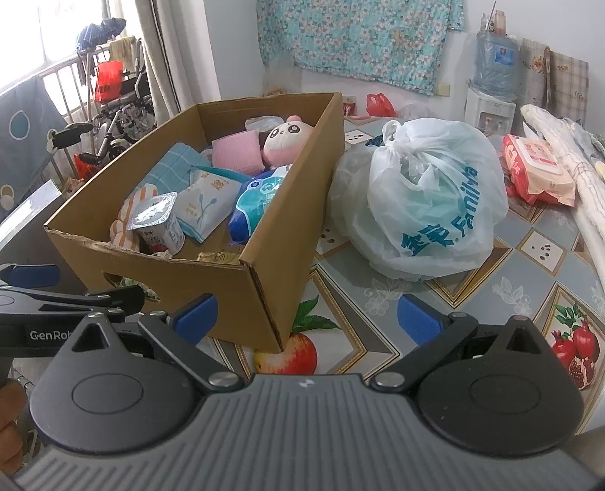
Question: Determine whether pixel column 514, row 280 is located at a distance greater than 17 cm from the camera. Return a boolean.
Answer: True

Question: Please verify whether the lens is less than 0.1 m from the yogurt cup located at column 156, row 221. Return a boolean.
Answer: False

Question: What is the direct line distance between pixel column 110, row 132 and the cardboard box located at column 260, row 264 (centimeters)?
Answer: 169.0 cm

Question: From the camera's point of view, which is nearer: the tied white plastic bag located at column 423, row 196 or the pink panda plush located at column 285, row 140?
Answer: The tied white plastic bag

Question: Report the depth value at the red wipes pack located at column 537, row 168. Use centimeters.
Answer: 33.7 cm

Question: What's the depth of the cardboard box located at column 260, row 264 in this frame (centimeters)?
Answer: 16.2 cm

